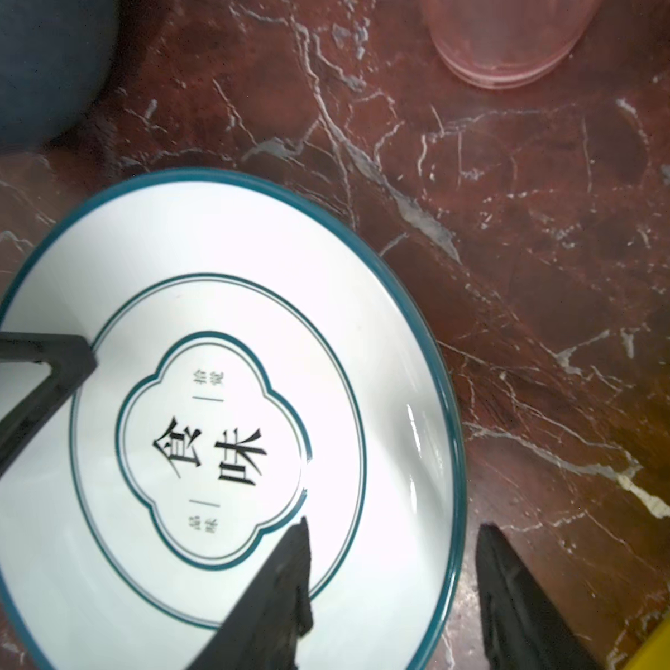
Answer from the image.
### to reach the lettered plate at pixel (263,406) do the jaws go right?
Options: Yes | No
No

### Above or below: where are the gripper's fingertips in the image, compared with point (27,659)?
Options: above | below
above

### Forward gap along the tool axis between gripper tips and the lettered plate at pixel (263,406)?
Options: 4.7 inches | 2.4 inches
2.4 inches

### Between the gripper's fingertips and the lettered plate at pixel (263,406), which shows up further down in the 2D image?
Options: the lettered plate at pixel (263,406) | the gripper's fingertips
the gripper's fingertips

